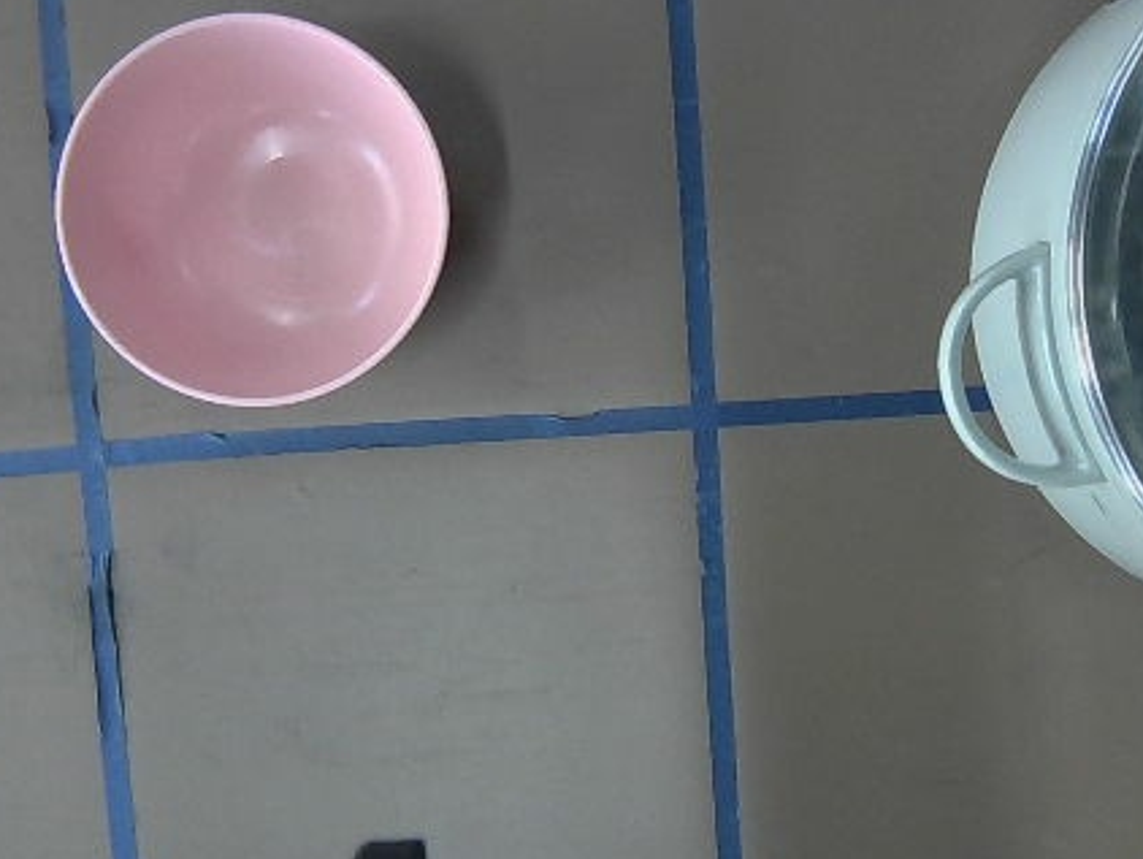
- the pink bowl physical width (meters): 0.135
